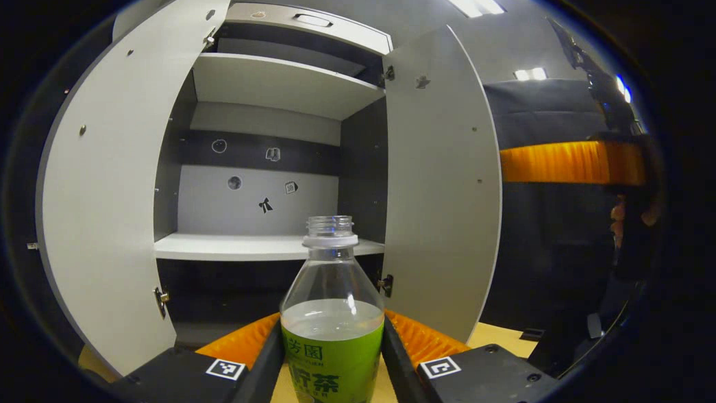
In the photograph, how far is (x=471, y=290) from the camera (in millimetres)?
297

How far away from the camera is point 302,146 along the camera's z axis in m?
0.655

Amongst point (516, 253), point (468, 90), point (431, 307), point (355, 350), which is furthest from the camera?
point (516, 253)

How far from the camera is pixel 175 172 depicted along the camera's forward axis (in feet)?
1.321

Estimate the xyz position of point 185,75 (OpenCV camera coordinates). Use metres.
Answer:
(-0.302, -0.275, 0.240)

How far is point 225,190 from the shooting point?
0.529m

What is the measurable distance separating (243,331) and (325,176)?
2.068ft

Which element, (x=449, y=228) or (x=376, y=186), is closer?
(x=449, y=228)

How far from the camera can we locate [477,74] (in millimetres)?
292

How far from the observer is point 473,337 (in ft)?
1.604

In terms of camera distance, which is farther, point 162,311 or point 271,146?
point 271,146

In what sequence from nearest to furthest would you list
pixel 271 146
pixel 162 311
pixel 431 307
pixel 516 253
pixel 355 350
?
pixel 355 350 → pixel 162 311 → pixel 431 307 → pixel 271 146 → pixel 516 253

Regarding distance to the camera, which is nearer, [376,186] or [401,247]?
[401,247]

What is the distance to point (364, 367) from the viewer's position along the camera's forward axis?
9.1 centimetres

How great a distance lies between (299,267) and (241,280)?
18.3cm

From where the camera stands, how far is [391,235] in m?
0.472

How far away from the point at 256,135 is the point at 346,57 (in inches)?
15.43

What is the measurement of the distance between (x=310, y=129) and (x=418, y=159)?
40.9 cm

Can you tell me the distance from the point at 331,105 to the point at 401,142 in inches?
11.55

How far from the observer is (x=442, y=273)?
352 mm

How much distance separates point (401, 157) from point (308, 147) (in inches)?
13.15

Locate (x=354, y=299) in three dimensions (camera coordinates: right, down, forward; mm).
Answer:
(-1, 58, 104)

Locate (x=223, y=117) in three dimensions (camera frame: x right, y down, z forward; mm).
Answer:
(-393, -294, 520)
